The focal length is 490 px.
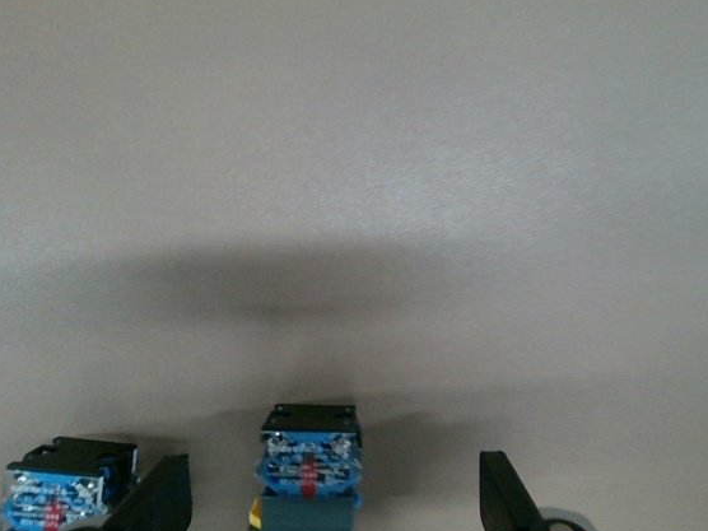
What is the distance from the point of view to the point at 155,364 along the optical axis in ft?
0.638

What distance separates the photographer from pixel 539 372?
0.193 meters

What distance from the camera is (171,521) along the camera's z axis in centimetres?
13.4

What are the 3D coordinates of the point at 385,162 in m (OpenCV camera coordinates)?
(0.012, -0.039, 0.189)

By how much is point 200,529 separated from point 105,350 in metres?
0.082

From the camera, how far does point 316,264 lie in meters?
0.191

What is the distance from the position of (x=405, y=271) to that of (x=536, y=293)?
0.172 feet

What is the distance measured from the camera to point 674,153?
187 millimetres

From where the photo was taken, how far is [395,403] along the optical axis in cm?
19.4

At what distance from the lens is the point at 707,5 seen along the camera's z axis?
7.24 inches

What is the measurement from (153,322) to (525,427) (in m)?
0.153

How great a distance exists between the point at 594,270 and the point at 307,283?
0.112 meters

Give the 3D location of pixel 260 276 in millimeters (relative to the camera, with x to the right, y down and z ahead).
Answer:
(-36, 5, 192)

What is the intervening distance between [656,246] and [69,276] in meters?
0.229

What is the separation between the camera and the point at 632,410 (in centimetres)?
19.3

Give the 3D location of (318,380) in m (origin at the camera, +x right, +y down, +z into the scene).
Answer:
(-0.014, 0.045, 0.194)

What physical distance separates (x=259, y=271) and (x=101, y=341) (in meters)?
0.068

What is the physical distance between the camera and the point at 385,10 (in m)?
0.186
